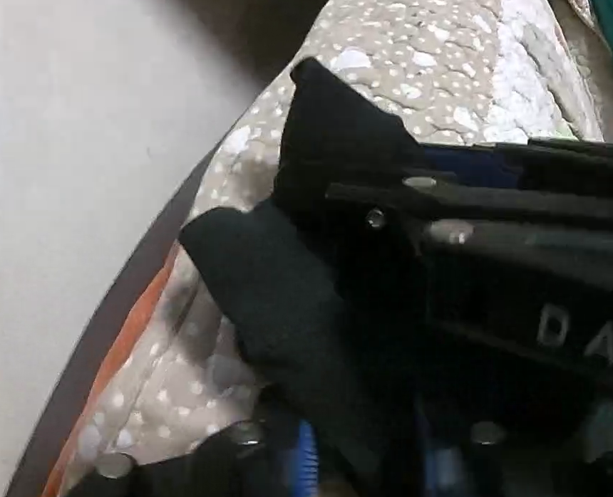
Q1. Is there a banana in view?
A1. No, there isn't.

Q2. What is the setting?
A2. A bed or similar bedding

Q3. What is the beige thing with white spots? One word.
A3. Quilt

Q4. Could you check which is nearer to the camera, the spot near (290, 295) or the spot at (531, 480)?
A4. spot at (531, 480)

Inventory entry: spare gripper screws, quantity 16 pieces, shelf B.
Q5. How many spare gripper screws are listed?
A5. 16 pieces

